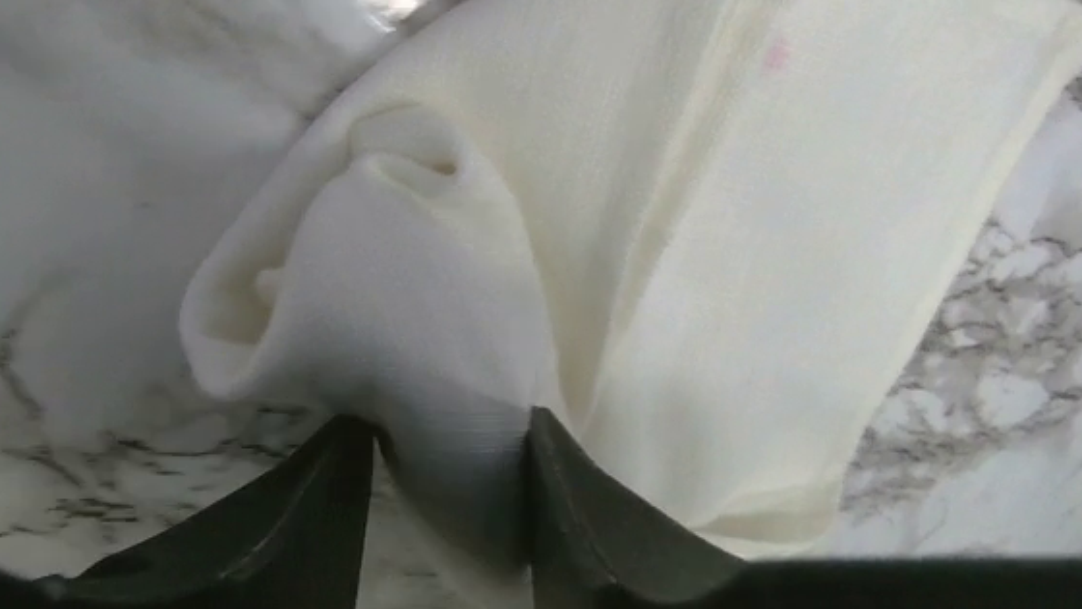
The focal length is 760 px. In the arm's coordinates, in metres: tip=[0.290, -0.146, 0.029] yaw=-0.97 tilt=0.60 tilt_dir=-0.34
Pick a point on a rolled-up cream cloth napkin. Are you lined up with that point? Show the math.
Rolled-up cream cloth napkin: pixel (663, 196)
Where the gripper would land if lowered straight down: (446, 425)
Gap right in the image ~ 0.060 m
Gap up in the image ~ 0.033 m
Image right, in the arm's axes = (cos(yaw), sin(yaw)) = (cos(-0.97), sin(-0.97)) = (0.565, -0.825)
Image up, in the arm's axes = (-sin(yaw), cos(yaw)) = (0.825, 0.565)
Move = gap right * image right + gap up * image up = 0.060 * (0.565, -0.825) + 0.033 * (0.825, 0.565) = (0.061, -0.031) m
Goal = tip + move = (0.290, -0.146) + (0.061, -0.031) = (0.351, -0.177) m
Length of the move = sqrt(0.061**2 + (-0.031)**2) = 0.068 m
Lined up (within 0.02 m)? 0.068 >= 0.02, so no
